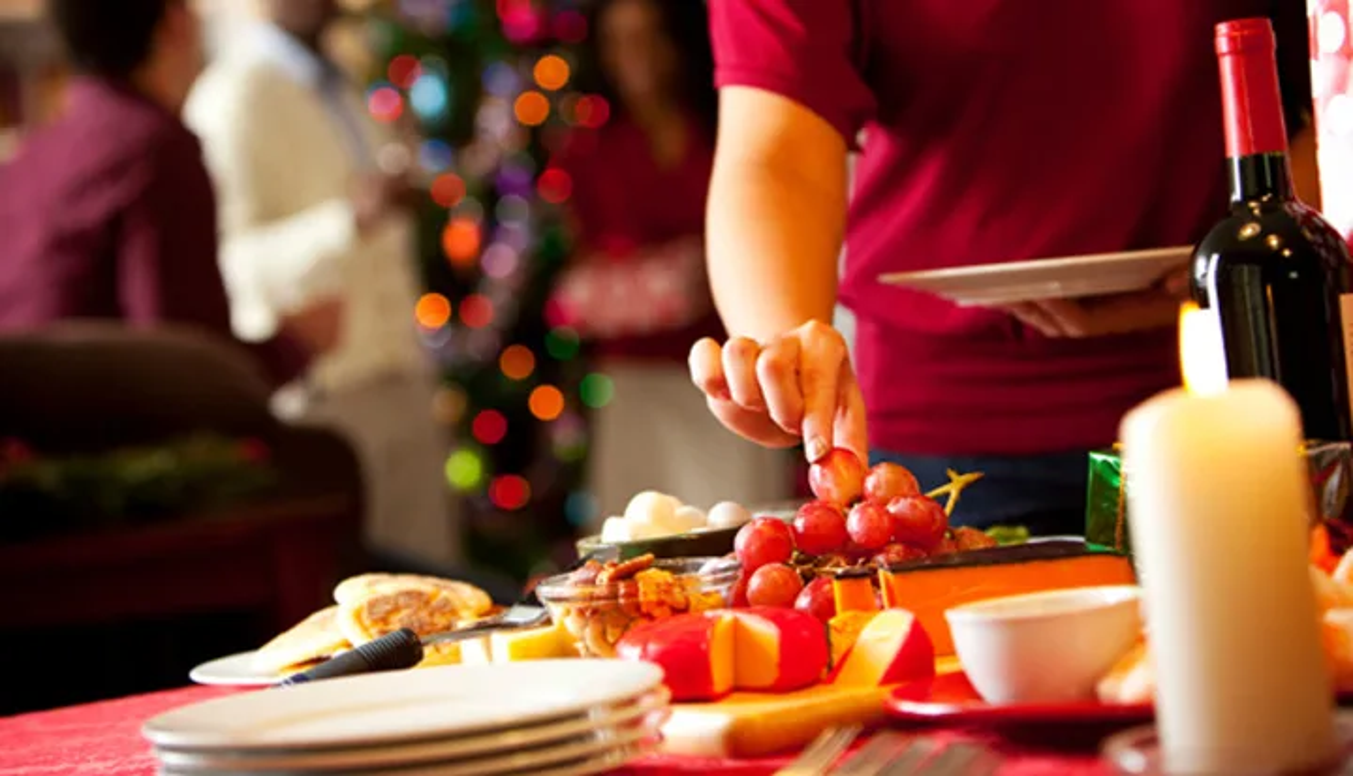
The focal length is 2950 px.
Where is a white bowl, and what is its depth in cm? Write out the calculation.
Location: (1045, 641)
Endpoints: (959, 658), (1141, 622)
Size in the image = √((1141 − 959)² + (658 − 622)²) = 186 px
True size ≈ 7.8 cm
Distance from the camera = focal length × true size ÷ size in the image = 2950 × 7.8 ÷ 186 = 123.7 cm
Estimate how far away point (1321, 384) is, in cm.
150.3
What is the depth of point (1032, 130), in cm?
204.1
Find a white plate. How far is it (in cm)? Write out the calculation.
Location: (404, 705)
Endpoints: (141, 731), (660, 679)
Size in the image = √((660 − 141)² + (731 − 679)²) = 522 px
True size ≈ 22.7 cm
Distance from the camera = focal length × true size ÷ size in the image = 2950 × 22.7 ÷ 522 = 128.3 cm
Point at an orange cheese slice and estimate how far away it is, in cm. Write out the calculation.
Location: (995, 579)
Endpoints: (884, 598), (1126, 558)
Size in the image = √((1126 − 884)² + (598 − 558)²) = 245 px
True size ≈ 12.0 cm
Distance from the camera = focal length × true size ÷ size in the image = 2950 × 12.0 ÷ 245 = 144.5 cm
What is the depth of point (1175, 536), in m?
1.066
